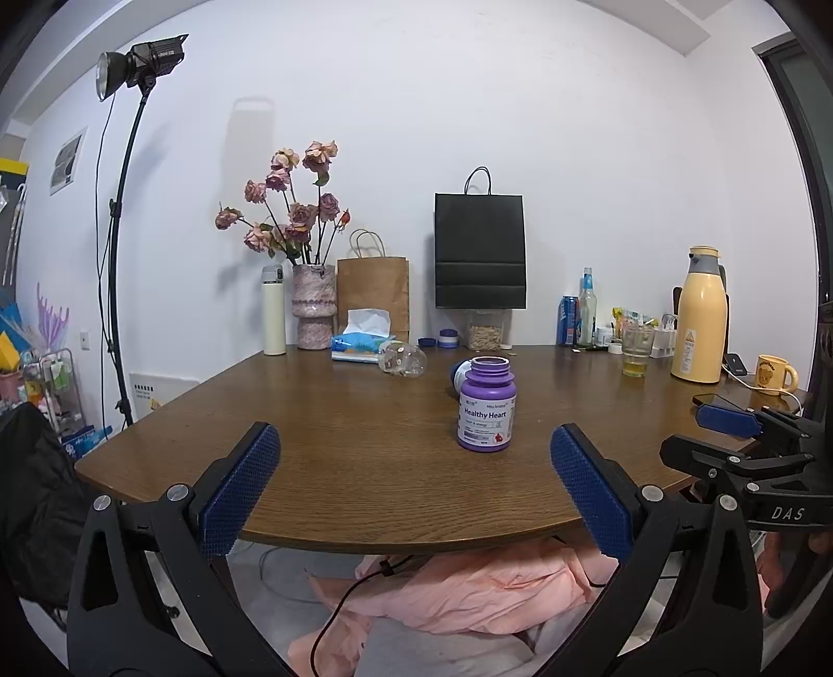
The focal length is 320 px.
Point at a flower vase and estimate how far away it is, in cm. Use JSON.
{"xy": [313, 283], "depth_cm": 83.2}
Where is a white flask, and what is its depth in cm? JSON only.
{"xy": [273, 276], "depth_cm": 75.7}
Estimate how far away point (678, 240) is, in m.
0.983
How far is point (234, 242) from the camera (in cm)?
91.3
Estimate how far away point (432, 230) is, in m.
0.944
